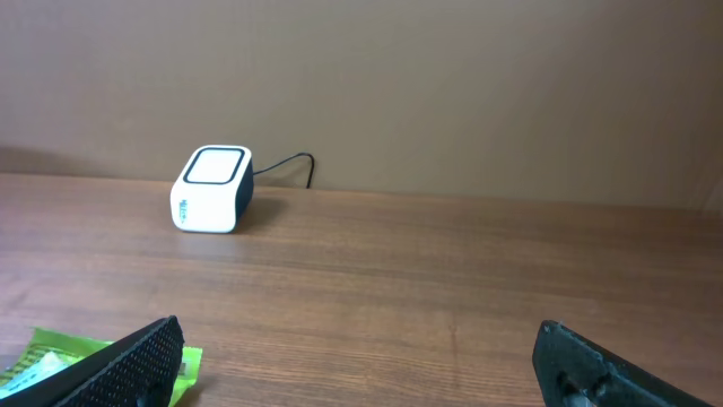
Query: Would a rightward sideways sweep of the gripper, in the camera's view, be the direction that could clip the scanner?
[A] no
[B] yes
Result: A
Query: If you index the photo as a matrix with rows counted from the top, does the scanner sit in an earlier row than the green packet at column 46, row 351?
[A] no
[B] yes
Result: B
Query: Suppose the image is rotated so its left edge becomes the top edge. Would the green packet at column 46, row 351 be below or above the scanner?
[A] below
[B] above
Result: B
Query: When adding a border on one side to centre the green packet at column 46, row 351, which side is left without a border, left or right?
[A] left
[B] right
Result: B
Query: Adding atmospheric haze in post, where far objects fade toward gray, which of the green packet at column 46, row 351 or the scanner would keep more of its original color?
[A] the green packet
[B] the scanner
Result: A
